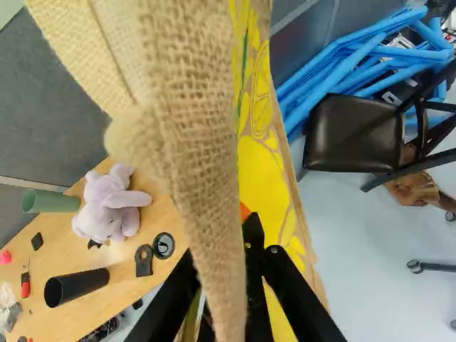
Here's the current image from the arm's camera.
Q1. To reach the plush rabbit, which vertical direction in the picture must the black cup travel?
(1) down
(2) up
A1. (2)

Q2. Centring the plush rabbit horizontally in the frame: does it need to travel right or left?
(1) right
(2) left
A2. (1)

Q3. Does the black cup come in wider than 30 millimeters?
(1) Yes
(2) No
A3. (1)

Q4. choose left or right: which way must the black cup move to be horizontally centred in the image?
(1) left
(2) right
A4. (2)

